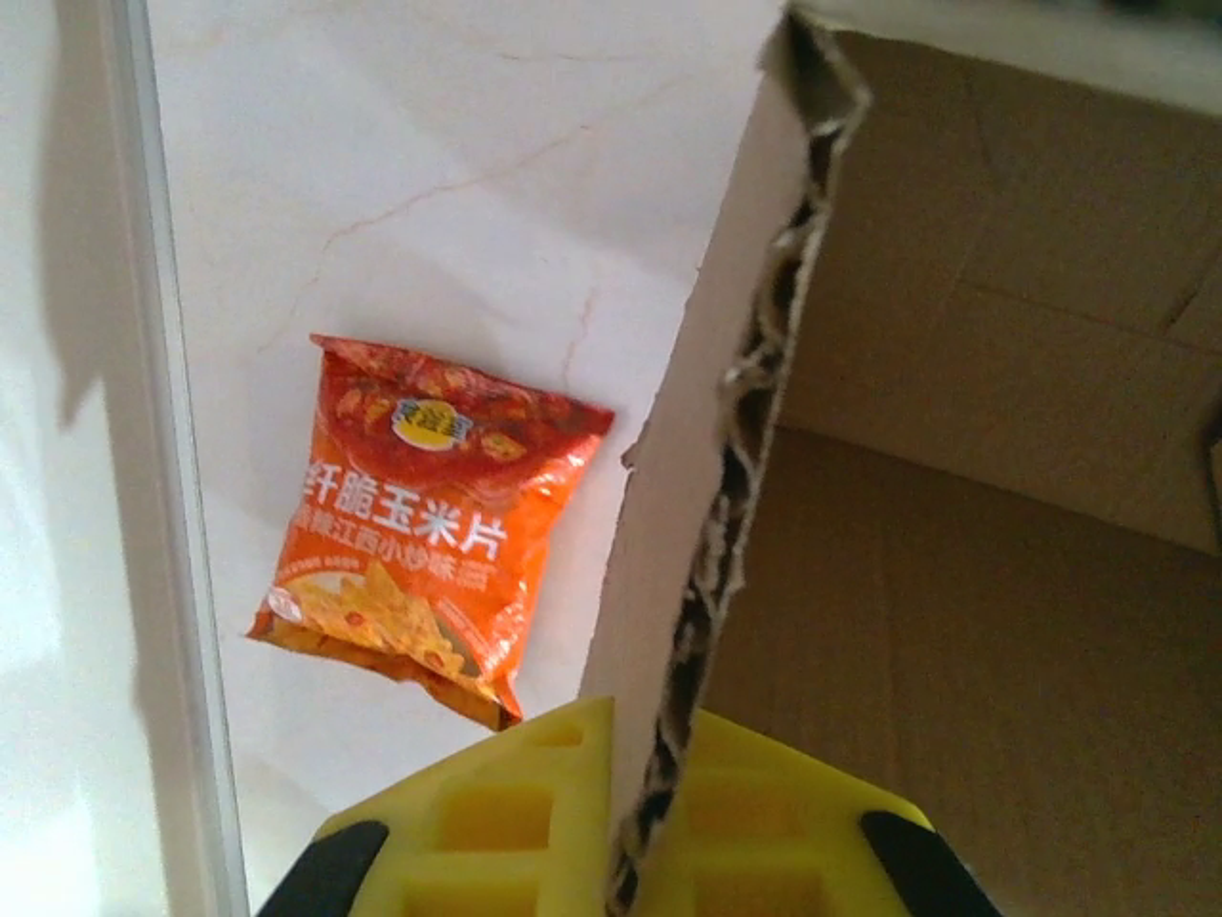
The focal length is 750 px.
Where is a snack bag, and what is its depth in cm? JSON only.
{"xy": [430, 528], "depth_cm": 28.8}
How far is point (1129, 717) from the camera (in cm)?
17.8
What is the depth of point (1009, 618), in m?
0.20
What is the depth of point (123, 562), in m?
0.41
